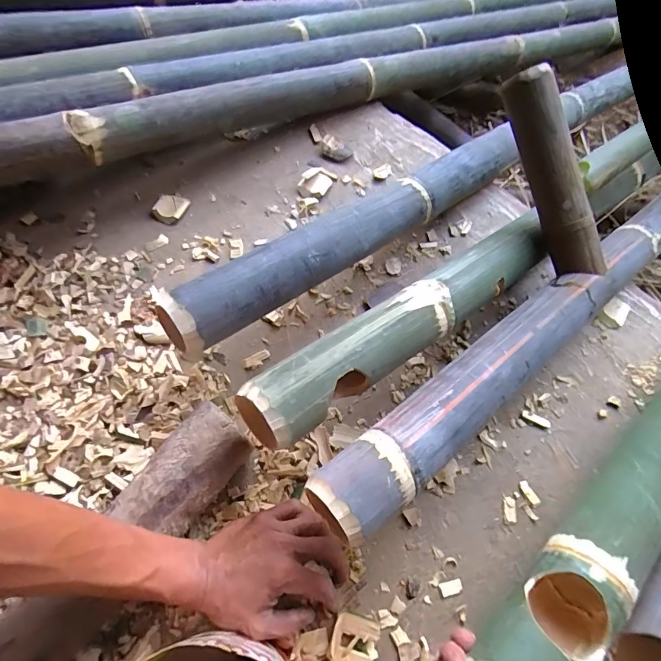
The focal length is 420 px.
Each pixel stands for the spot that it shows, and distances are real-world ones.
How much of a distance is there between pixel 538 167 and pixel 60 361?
58.3 cm

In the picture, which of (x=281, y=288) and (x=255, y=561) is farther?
(x=281, y=288)

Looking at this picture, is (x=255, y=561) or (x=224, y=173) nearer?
(x=255, y=561)

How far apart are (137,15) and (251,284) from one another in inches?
20.26

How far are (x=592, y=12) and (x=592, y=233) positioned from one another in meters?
0.874

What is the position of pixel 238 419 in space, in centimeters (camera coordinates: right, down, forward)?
(-10.2, 9.9, 46.7)

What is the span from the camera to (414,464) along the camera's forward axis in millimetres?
330

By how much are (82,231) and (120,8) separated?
0.335m

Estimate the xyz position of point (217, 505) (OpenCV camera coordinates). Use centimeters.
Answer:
(-11.3, 17.6, 42.1)

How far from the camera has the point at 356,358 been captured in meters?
0.372

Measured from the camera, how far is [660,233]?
55.0 cm

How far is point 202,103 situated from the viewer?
54.2cm

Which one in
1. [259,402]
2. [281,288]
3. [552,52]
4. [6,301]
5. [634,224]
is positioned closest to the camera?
[259,402]

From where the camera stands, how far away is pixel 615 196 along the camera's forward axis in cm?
60.8

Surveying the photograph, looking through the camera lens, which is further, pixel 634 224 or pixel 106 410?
pixel 634 224

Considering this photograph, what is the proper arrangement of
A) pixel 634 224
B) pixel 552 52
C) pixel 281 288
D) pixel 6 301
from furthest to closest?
pixel 552 52 → pixel 634 224 → pixel 6 301 → pixel 281 288

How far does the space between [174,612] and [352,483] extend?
8.18 inches

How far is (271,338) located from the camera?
514 mm

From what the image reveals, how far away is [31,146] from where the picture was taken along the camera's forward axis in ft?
1.480

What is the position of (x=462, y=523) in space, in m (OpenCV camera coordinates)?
(0.135, 0.197, 0.429)

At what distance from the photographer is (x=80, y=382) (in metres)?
0.464

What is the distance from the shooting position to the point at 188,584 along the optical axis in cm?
33.5

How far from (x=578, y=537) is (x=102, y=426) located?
454 millimetres
